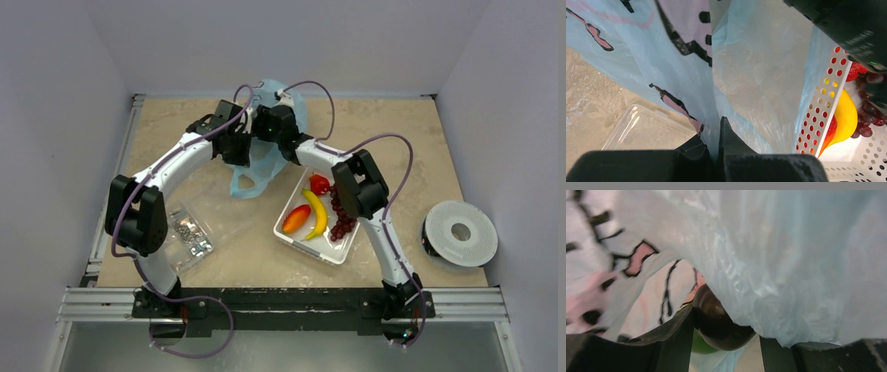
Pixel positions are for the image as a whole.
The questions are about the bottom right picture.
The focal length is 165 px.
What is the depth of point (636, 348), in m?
0.051
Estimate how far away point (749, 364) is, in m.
0.196
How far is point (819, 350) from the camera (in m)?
0.050
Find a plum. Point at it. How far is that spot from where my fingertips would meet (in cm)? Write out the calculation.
Where the fingertips would meet: at (727, 312), depth: about 14.8 cm
Plum: at (715, 315), depth: about 12.1 cm
Ahead = object depth - fingertip depth = 12.1 - 14.8 = -2.7 cm
Right of the fingertips: about -0.8 cm
Down from the fingertips: about -0.3 cm
Straight-line distance = sqrt(ahead^2 + right^2 + down^2) = sqrt((-2.7)^2 + (-0.8)^2 + (-0.3)^2) = 2.8 cm
